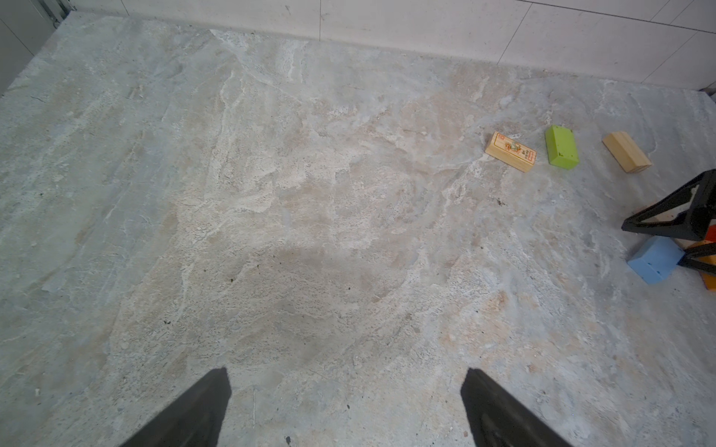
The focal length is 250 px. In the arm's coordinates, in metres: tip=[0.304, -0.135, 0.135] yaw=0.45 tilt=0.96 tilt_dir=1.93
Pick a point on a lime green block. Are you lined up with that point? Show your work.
Lime green block: at (563, 154)
Where the gripper would land if lowered straight down: (324, 382)
Error right in the picture ~ 0.315 m
Error up in the picture ~ 0.251 m
Picture right, in the arm's axes = (cos(yaw), sin(yaw)) = (cos(0.45), sin(0.45)) = (0.900, 0.435)
Picture up, in the arm's axes = (-sin(yaw), cos(yaw)) = (-0.435, 0.900)
Move = error right * picture right + error up * picture up = 0.315 * (0.900, 0.435) + 0.251 * (-0.435, 0.900) = (0.174, 0.363) m
Target = tip + move = (0.304, -0.135) + (0.174, 0.363) = (0.478, 0.228) m
Distance to move = sqrt(0.174**2 + 0.363**2) = 0.403 m
Lined up (within 0.02 m)? 0.403 >= 0.02, so no
